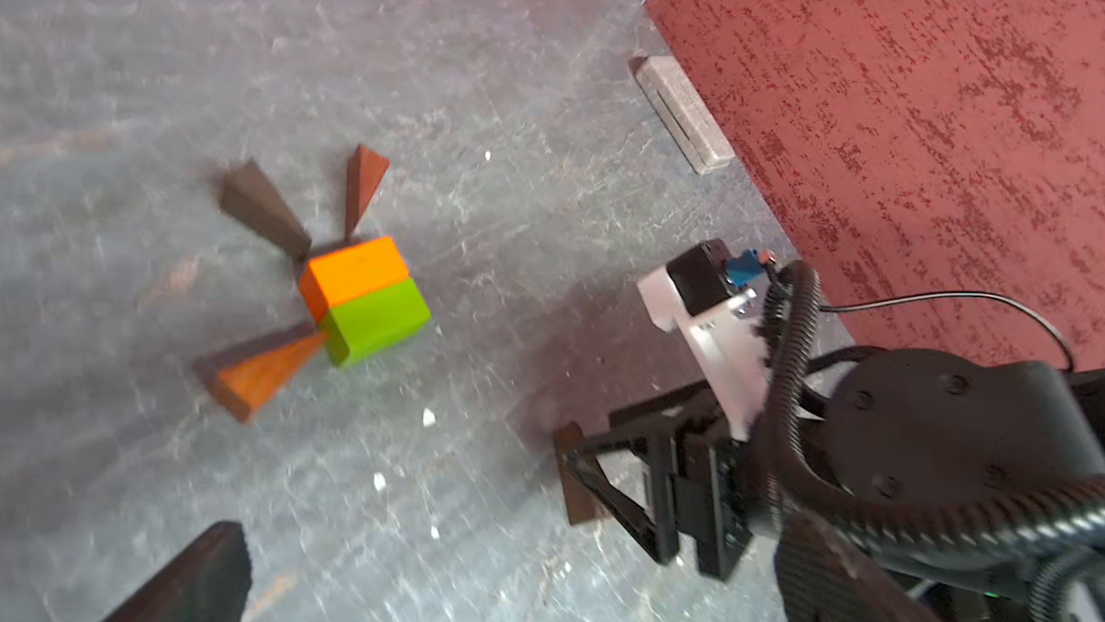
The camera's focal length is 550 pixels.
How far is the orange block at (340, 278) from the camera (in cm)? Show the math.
Real size ≈ 6.5 cm
Edges: (303, 297), (397, 250)
Size in pixels = √((397 − 303)² + (297 − 250)²) = 105 px
Depth = focal length × real size ÷ size in pixels = 550 × 6.5 ÷ 105 = 34.0 cm
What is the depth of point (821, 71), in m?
0.740
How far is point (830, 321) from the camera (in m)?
0.700
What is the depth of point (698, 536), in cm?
26.4
